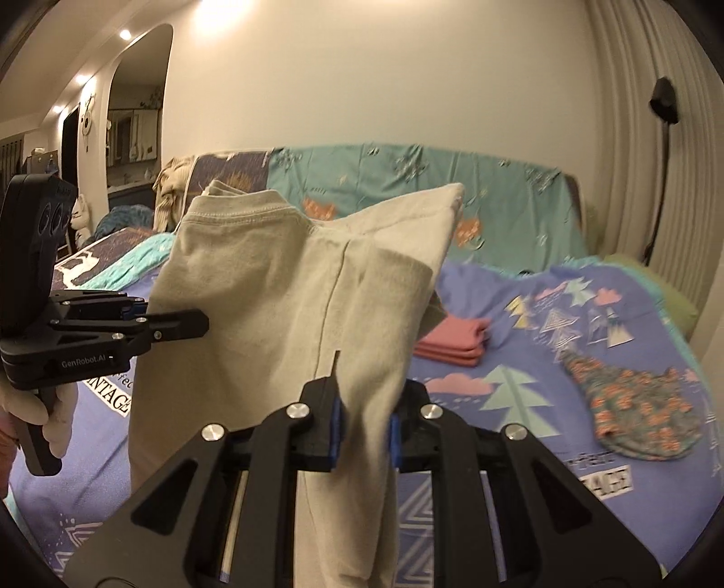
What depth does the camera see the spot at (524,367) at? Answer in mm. 333
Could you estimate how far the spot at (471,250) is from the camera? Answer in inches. 40.1
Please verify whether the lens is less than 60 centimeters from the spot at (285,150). No.
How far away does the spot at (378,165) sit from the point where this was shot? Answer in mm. 1097
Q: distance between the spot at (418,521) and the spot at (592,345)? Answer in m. 0.535
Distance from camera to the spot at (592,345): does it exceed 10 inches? Yes.
